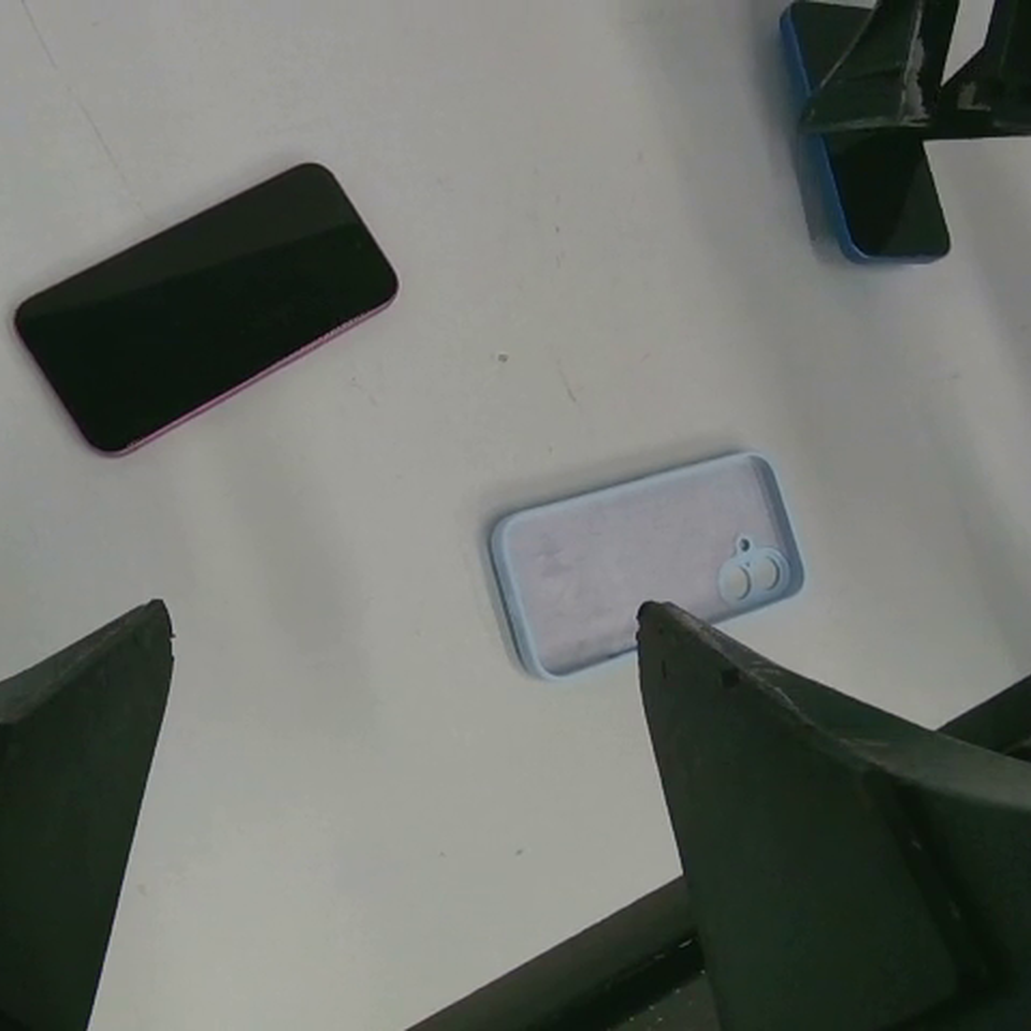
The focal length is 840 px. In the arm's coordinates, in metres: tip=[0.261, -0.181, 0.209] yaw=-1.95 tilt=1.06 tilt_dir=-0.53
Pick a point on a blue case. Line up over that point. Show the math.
Blue case: at (696, 538)
Going straight down, the gripper lands at: (275, 639)
Gap right in the image: about 0.196 m
Gap up in the image: about 0.048 m
Image right, in the arm's axes = (cos(yaw), sin(yaw)) = (cos(-1.95), sin(-1.95)) = (-0.370, -0.929)
Image up, in the arm's axes = (-sin(yaw), cos(yaw)) = (0.929, -0.370)
Move = gap right * image right + gap up * image up = 0.196 * (-0.370, -0.929) + 0.048 * (0.929, -0.370) = (-0.028, -0.200) m
Target = tip + move = (0.261, -0.181) + (-0.028, -0.200) = (0.233, -0.381) m
Distance to move = sqrt((-0.028)^2 + (-0.200)^2) = 0.202 m
Lined up before moving (within 0.02 m)? 0.202 >= 0.02, so no
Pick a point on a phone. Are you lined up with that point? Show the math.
Phone: at (196, 312)
Going straight down, the gripper lands at: (275, 639)
Gap right in the image: about -0.036 m
Gap up in the image: about 0.132 m
Image right, in the arm's axes = (cos(yaw), sin(yaw)) = (cos(-1.95), sin(-1.95)) = (-0.370, -0.929)
Image up, in the arm's axes = (-sin(yaw), cos(yaw)) = (0.929, -0.370)
Move = gap right * image right + gap up * image up = -0.036 * (-0.370, -0.929) + 0.132 * (0.929, -0.370) = (0.136, -0.015) m
Target = tip + move = (0.261, -0.181) + (0.136, -0.015) = (0.397, -0.196) m
Distance to move = sqrt(0.136^2 + (-0.015)^2) = 0.137 m
Lined up (within 0.02 m)? 0.137 >= 0.02, so no
